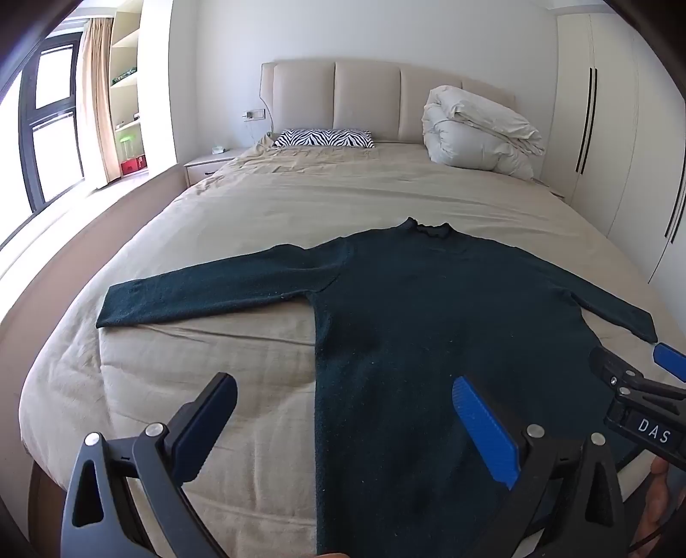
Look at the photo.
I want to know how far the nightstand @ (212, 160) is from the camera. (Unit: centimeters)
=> 155.2 centimeters from the camera.
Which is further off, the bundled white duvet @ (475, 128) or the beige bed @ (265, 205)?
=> My answer is the bundled white duvet.
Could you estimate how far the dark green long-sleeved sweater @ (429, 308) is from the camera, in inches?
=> Somewhere near 13.8 inches.
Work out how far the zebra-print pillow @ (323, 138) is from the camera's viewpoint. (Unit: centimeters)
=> Somewhere near 141.8 centimeters.
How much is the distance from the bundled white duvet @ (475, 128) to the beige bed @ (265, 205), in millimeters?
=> It's about 1143 millimeters.
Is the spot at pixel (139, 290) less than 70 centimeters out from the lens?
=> yes
